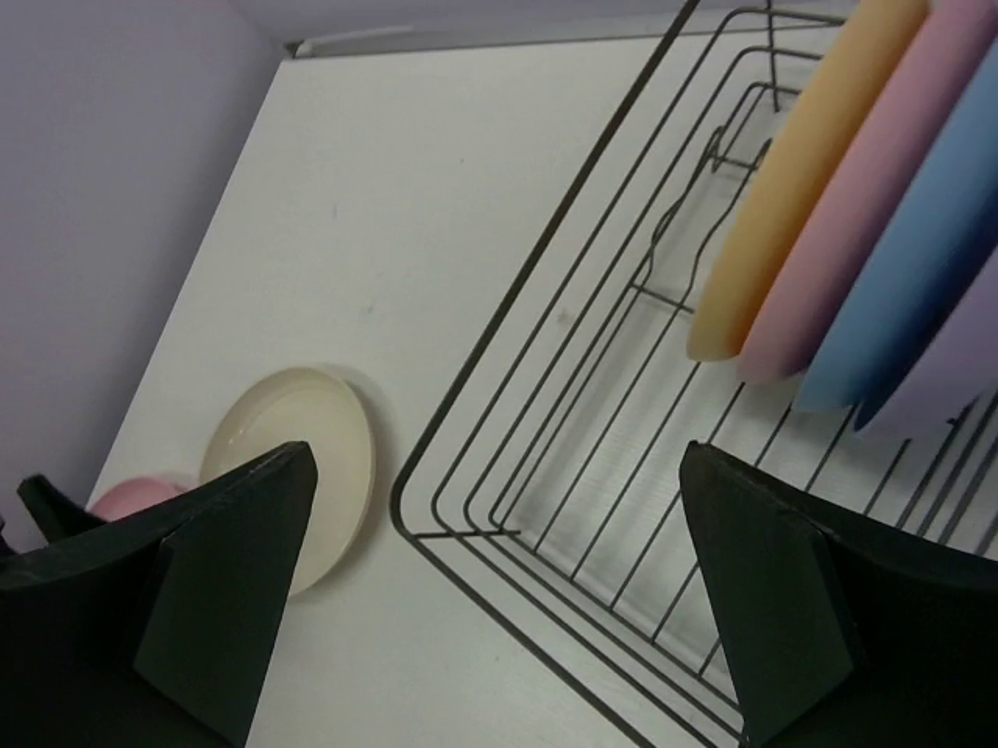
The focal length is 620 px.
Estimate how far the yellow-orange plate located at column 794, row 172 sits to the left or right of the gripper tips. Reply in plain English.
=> Taken left-right from the claw, the yellow-orange plate located at column 794, row 172 is located 11.1 cm to the right.
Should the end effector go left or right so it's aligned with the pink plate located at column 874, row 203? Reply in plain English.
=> Relative to the end effector, the pink plate located at column 874, row 203 falls on the right.
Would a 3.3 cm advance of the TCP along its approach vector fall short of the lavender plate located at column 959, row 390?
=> yes
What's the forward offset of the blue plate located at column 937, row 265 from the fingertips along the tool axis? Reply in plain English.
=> Only counting the approach direction, the blue plate located at column 937, row 265 is forward of the fingertip plane by 8.0 cm.
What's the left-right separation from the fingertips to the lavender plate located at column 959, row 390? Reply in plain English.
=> Taken left-right from the claw, the lavender plate located at column 959, row 390 is located 17.0 cm to the right.
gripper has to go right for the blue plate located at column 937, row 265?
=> yes
